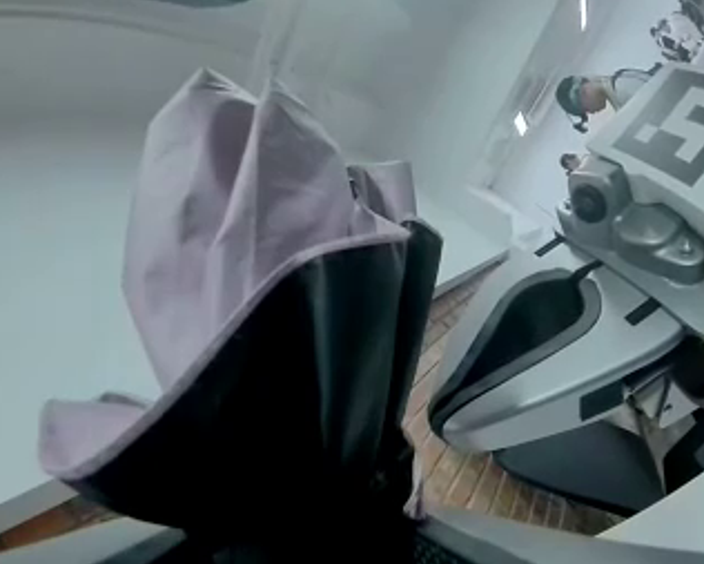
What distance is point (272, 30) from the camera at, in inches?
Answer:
61.4 in.
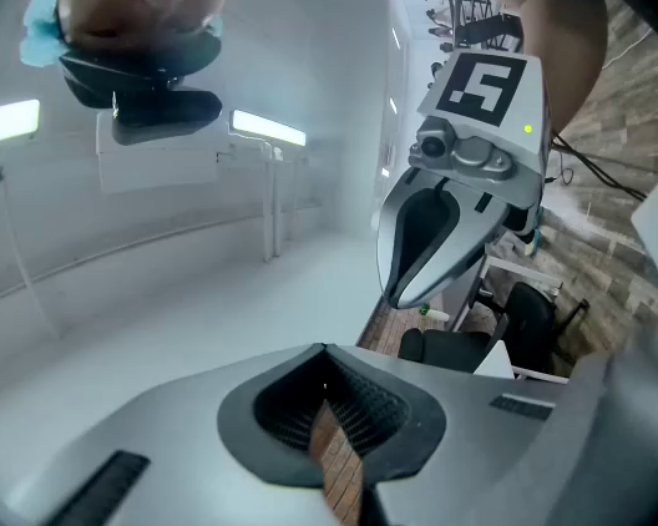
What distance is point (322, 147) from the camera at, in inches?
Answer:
114.3 in.
